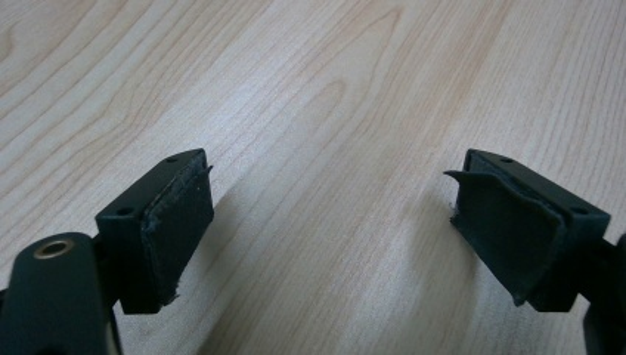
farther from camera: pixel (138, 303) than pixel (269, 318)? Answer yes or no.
No.

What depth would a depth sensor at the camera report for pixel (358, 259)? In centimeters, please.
Approximately 10.8 centimetres.

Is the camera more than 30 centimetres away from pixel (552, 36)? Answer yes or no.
No.

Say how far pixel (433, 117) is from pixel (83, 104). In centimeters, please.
Approximately 13.8 centimetres.

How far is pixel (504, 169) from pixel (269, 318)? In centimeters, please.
Approximately 8.1 centimetres.

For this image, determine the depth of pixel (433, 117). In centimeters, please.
Approximately 12.6 centimetres.

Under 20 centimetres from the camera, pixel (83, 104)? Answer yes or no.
Yes.

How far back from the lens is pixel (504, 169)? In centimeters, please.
Approximately 8.1 centimetres.

